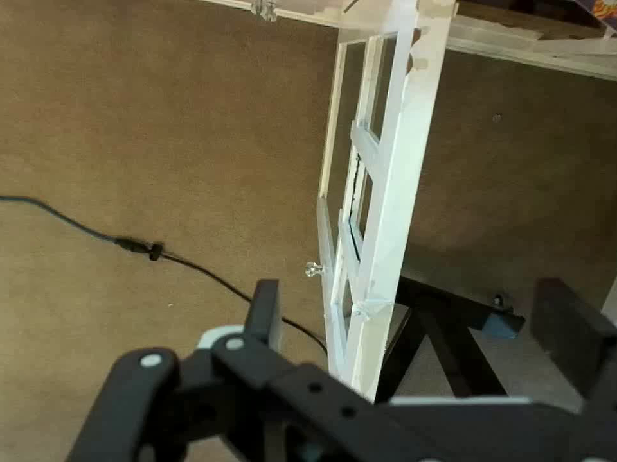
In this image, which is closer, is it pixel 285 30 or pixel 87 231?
pixel 285 30

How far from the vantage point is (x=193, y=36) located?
4.053 feet

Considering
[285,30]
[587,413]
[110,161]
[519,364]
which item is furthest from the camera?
[519,364]

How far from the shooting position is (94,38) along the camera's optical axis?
123.8 cm

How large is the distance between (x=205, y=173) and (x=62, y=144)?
1.301 ft

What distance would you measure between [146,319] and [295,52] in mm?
939

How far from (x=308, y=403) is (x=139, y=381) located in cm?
3.8

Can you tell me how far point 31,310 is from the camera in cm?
151.3

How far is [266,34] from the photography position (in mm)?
1232

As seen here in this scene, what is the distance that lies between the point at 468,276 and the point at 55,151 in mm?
1248

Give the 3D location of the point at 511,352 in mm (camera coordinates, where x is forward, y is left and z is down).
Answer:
(1512, -660, 395)

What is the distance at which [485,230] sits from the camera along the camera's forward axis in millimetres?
1382

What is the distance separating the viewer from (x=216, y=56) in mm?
1251

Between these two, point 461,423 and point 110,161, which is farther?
point 110,161

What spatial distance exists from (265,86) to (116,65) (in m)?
0.391

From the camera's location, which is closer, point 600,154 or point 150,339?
point 600,154

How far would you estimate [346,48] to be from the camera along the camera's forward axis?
1.172 m

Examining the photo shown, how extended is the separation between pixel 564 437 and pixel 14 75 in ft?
4.958

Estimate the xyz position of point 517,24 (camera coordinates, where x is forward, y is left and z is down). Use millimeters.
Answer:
(899, -400, -398)

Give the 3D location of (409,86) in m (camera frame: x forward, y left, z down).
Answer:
(0.350, -0.075, -0.107)

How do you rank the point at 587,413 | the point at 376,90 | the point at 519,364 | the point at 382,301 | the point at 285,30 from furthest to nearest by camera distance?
1. the point at 519,364
2. the point at 285,30
3. the point at 376,90
4. the point at 382,301
5. the point at 587,413

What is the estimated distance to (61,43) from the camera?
4.077ft

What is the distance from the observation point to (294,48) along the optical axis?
124.3 cm
